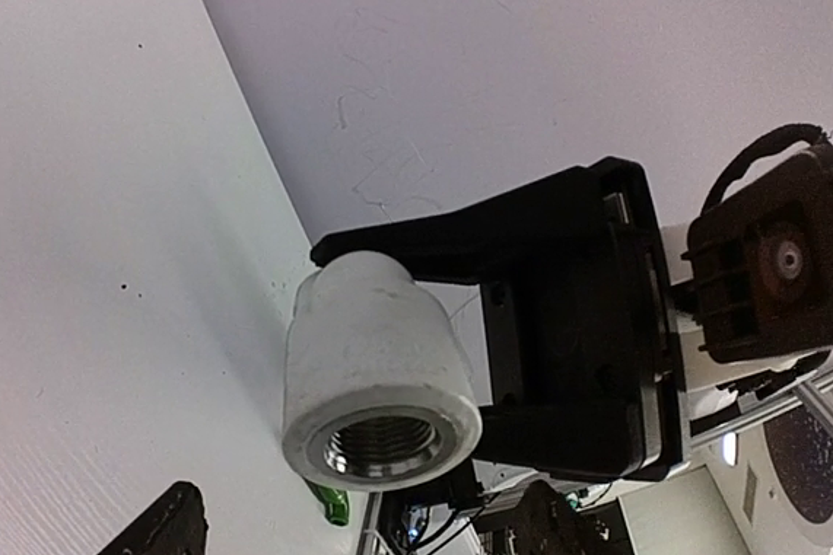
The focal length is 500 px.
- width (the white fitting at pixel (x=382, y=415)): 3.5 cm
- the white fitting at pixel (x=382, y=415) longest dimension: 5.2 cm
